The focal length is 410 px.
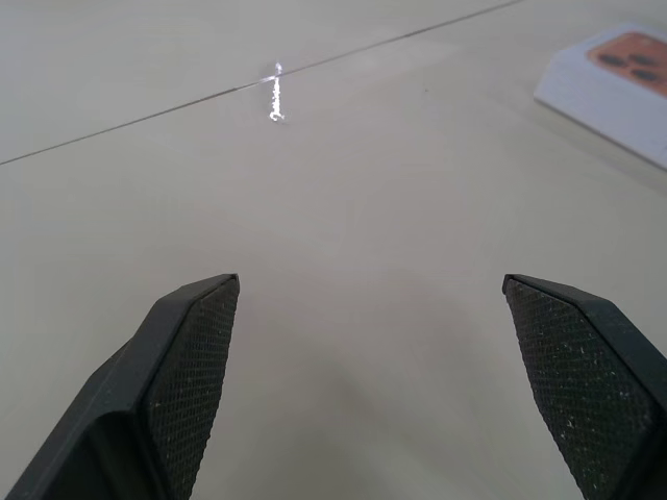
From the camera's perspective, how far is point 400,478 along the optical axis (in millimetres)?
97

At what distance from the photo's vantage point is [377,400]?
0.113 meters

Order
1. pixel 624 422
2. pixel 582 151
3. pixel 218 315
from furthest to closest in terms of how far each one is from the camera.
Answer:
pixel 582 151
pixel 218 315
pixel 624 422

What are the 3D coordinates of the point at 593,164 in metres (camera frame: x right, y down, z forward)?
(0.145, -0.048, 0.229)

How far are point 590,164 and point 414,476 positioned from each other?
208 millimetres

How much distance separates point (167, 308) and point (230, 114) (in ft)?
0.588

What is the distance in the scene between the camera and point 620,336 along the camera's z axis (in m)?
0.066

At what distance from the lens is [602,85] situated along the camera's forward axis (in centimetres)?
23.6

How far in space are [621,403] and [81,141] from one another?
0.764 ft

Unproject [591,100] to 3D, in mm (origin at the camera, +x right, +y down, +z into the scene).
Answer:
(153, -89, 243)

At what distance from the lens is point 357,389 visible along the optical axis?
116mm

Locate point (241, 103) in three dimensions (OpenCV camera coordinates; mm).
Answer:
(-53, -84, 235)

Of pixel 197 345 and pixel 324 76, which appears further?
pixel 324 76

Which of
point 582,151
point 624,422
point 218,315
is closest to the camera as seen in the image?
point 624,422

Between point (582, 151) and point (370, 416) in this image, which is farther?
point (582, 151)

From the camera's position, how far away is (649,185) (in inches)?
8.66

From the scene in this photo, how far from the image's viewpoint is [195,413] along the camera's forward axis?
7.2cm

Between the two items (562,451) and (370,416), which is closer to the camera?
(562,451)

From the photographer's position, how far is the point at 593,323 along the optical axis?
70 mm

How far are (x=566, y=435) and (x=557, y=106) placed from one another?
9.67 inches

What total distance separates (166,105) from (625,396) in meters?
0.240

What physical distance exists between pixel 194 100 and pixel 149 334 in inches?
7.88

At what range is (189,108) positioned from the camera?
0.228 m
